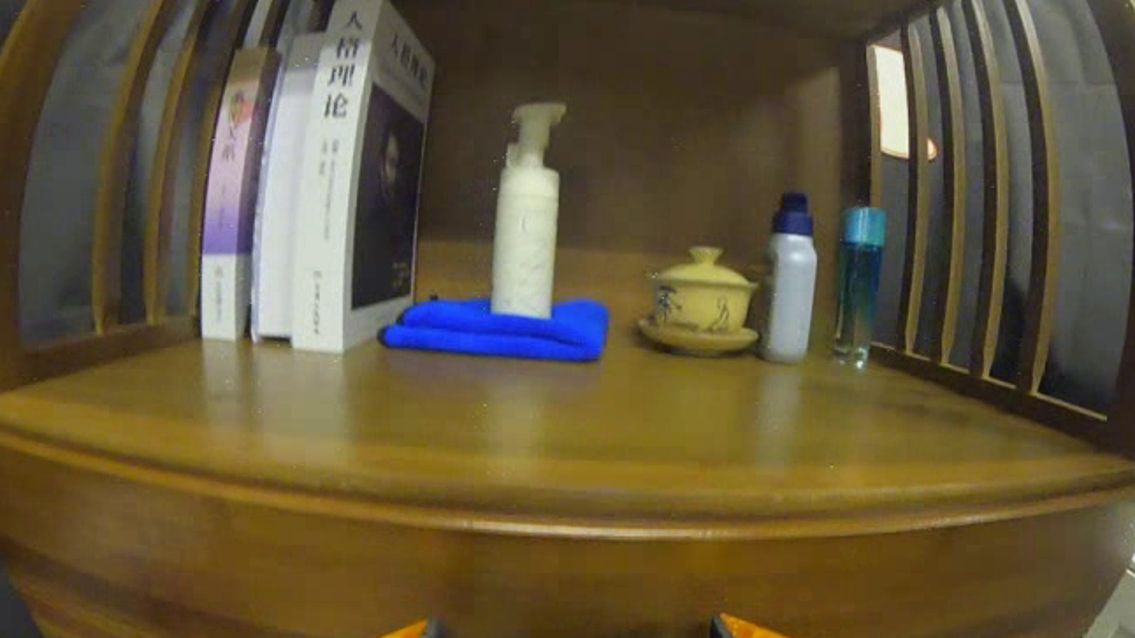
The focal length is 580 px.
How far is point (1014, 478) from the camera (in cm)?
17.4
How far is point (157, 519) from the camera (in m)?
0.14
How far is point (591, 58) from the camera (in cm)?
43.8
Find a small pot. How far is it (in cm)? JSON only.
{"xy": [703, 294], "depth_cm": 38.4}
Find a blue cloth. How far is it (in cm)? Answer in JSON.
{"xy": [445, 324], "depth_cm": 35.5}
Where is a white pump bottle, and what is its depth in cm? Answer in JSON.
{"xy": [531, 183], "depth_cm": 37.3}
